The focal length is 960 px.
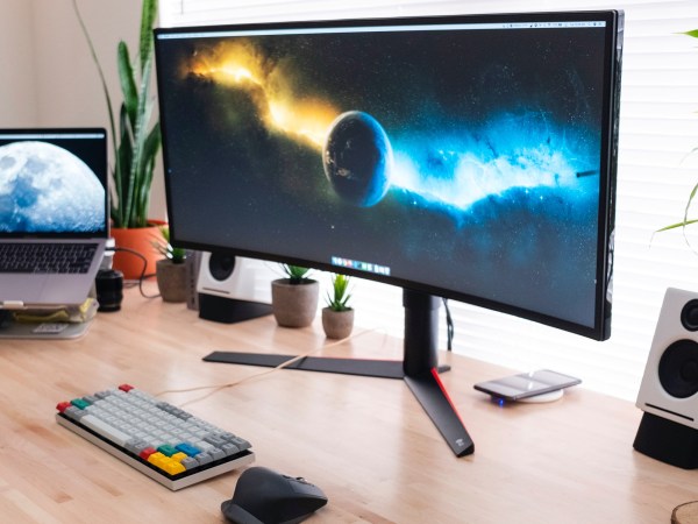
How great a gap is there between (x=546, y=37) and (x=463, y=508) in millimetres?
587

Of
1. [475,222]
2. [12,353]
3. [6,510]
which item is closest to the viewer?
[6,510]

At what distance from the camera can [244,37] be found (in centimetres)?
163

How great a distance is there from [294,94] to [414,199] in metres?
0.30

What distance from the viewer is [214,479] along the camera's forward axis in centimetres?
122

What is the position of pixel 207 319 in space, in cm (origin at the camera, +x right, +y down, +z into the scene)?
(-29, 12, 196)

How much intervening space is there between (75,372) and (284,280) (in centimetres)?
47

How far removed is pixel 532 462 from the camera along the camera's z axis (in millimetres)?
1268

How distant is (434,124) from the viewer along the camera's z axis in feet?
4.51

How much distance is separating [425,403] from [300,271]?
53 centimetres

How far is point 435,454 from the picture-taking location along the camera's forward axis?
1293mm

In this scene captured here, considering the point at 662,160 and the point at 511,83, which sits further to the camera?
the point at 662,160

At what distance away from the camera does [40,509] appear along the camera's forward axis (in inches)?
44.5

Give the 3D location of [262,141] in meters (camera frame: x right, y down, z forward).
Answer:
(-0.15, -0.21, 1.65)

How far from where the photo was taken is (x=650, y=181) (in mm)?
1565

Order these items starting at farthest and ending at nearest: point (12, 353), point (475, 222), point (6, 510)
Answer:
point (12, 353) > point (475, 222) > point (6, 510)

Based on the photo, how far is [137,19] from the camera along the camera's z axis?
263 cm

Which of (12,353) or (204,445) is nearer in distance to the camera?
(204,445)

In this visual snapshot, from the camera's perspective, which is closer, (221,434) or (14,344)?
(221,434)

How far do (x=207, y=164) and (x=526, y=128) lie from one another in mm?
694

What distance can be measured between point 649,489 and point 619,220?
1.85 feet

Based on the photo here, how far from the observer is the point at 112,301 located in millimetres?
2006

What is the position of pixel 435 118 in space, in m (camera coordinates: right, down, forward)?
(0.12, -0.21, 1.37)
